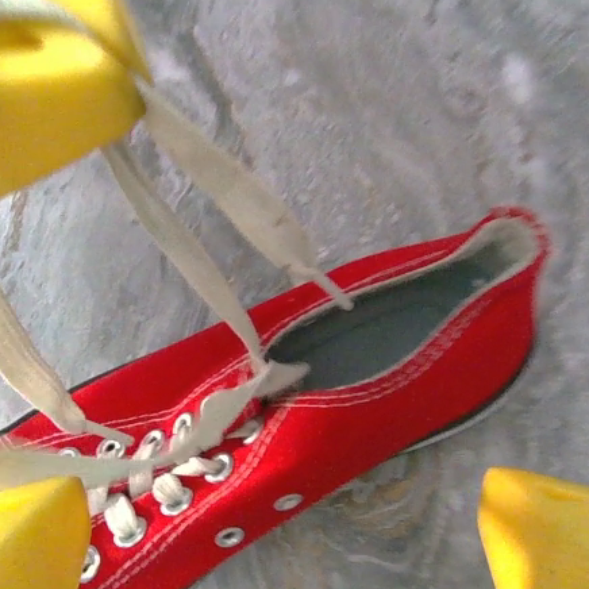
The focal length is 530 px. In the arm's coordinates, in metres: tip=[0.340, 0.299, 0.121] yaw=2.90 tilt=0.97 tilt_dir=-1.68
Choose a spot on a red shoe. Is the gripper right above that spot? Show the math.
Red shoe: at (412, 365)
Spot straight below the gripper: (340, 545)
Offset right in the picture: about 0.029 m
Offset up in the picture: about 0.039 m
Picture right, in the arm's axes = (cos(yaw), sin(yaw)) = (cos(2.90), sin(2.90)) = (-0.971, 0.239)
Picture up, in the arm's axes = (-sin(yaw), cos(yaw)) = (-0.239, -0.971)
Move = offset right * picture right + offset up * picture up = 0.029 * (-0.971, 0.239) + 0.039 * (-0.239, -0.971) = (-0.037, -0.031) m
Target = tip + move = (0.340, 0.299) + (-0.037, -0.031) = (0.303, 0.268) m
Distance to move = sqrt((-0.037)^2 + (-0.031)^2) = 0.048 m
Lined up (within 0.02 m)? 0.048 >= 0.02, so no
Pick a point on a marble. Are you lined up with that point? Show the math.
Marble: at (403, 103)
Spot straight below the gripper: (340, 545)
Offset right in the picture: about 0.047 m
Offset up in the picture: about 0.197 m
Picture right, in the arm's axes = (cos(yaw), sin(yaw)) = (cos(2.90), sin(2.90)) = (-0.971, 0.239)
Picture up, in the arm's axes = (-sin(yaw), cos(yaw)) = (-0.239, -0.971)
Move = offset right * picture right + offset up * picture up = 0.047 * (-0.971, 0.239) + 0.197 * (-0.239, -0.971) = (-0.093, -0.180) m
Target = tip + move = (0.340, 0.299) + (-0.093, -0.180) = (0.247, 0.119) m
Distance to move = sqrt((-0.093)^2 + (-0.180)^2) = 0.203 m
Lined up (within 0.02 m)? 0.203 >= 0.02, so no
